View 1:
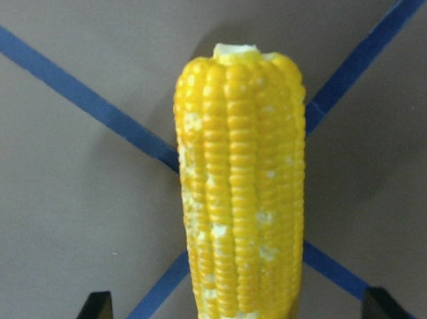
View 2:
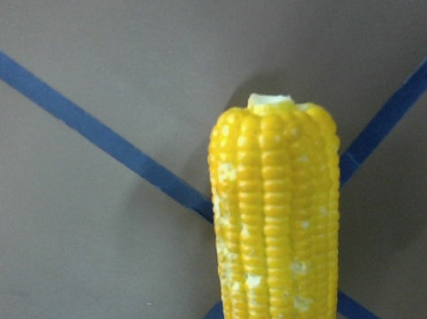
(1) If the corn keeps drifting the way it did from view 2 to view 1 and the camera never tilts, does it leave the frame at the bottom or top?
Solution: Top.
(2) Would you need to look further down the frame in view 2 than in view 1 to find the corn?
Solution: Yes.
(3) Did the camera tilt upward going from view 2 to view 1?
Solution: No.
